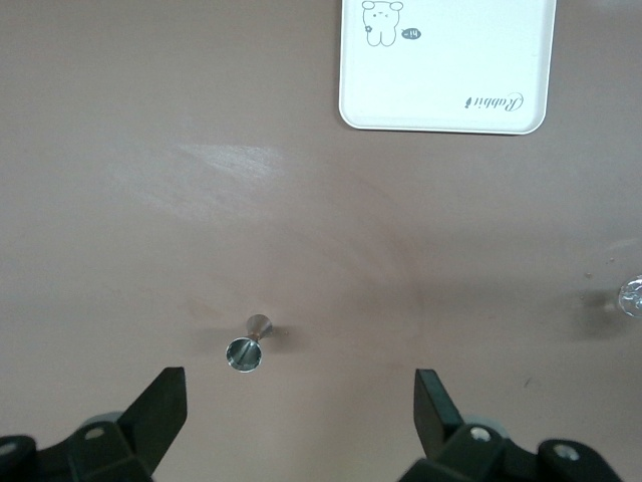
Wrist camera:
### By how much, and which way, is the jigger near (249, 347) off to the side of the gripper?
I'd say 91 millimetres left.

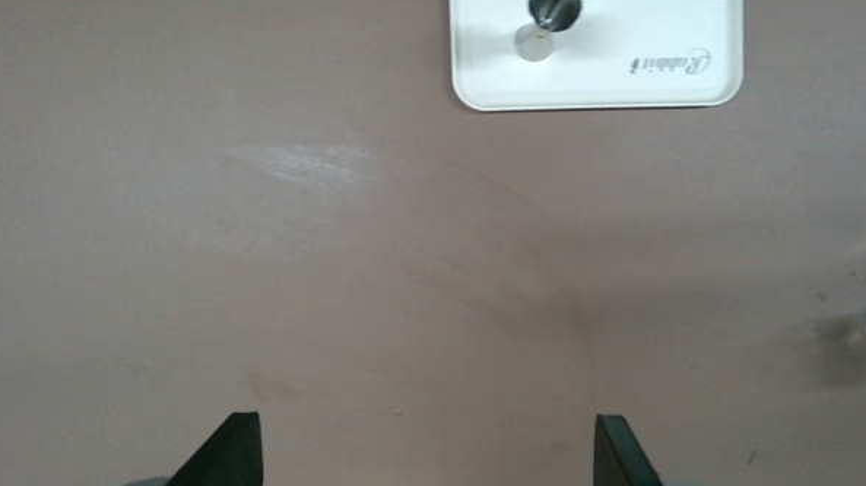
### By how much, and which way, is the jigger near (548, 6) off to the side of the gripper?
I'd say 82 millimetres right.

